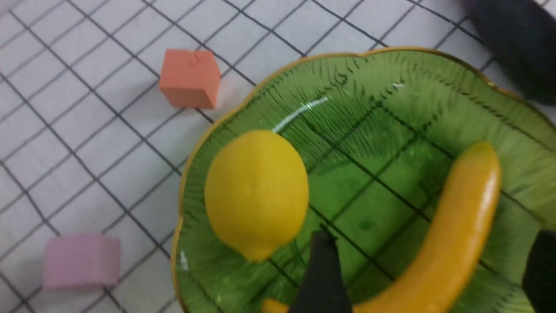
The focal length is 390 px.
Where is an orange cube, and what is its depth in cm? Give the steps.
Position in the image: (190, 78)
Endpoints: (159, 77), (220, 80)
Apparent size = √((220 − 159)² + (80 − 77)²) = 61 px
Physical size ≈ 4.6 cm
Distance = focal length × physical size / apparent size = 390 × 4.6 / 61 = 29.4 cm
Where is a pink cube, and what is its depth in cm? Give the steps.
Position in the image: (80, 261)
Endpoints: (80, 233), (82, 287)
Apparent size = √((82 − 80)² + (287 − 233)²) = 54 px
Physical size ≈ 3.5 cm
Distance = focal length × physical size / apparent size = 390 × 3.5 / 54 = 25.3 cm
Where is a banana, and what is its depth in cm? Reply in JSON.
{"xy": [461, 234], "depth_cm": 22.7}
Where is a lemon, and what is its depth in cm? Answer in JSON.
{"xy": [256, 191], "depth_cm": 22.6}
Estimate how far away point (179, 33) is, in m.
0.348
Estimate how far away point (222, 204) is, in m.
0.227
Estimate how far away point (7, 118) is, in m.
0.335
